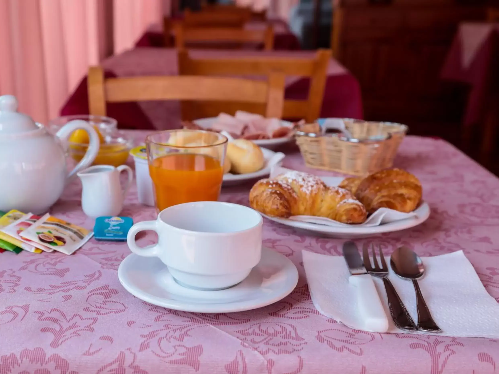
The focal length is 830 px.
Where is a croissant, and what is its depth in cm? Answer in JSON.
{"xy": [305, 199], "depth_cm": 89.9}
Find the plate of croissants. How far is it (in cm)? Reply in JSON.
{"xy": [341, 202], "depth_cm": 88.9}
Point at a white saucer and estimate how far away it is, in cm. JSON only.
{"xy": [209, 301], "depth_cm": 72.1}
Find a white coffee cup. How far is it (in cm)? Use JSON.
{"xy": [204, 242], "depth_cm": 71.1}
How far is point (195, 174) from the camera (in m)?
0.91
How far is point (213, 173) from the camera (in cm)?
91.9
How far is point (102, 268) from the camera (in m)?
0.80
